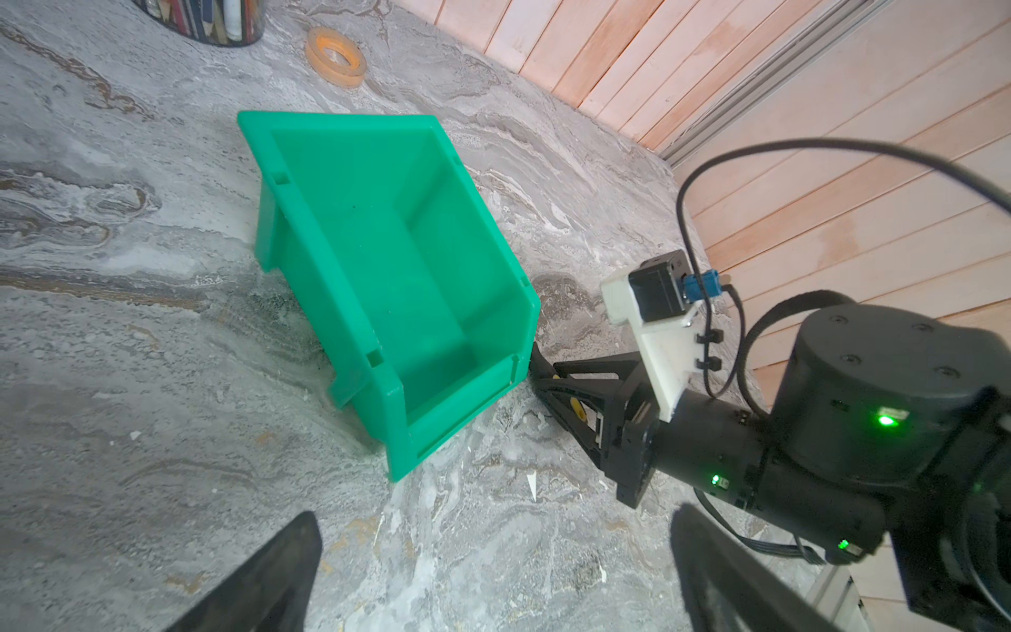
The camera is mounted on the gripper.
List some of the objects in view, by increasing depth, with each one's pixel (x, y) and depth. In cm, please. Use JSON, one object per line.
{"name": "green plastic bin", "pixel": [424, 316], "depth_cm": 27.2}
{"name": "orange tape roll", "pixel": [319, 39], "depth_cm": 30.1}

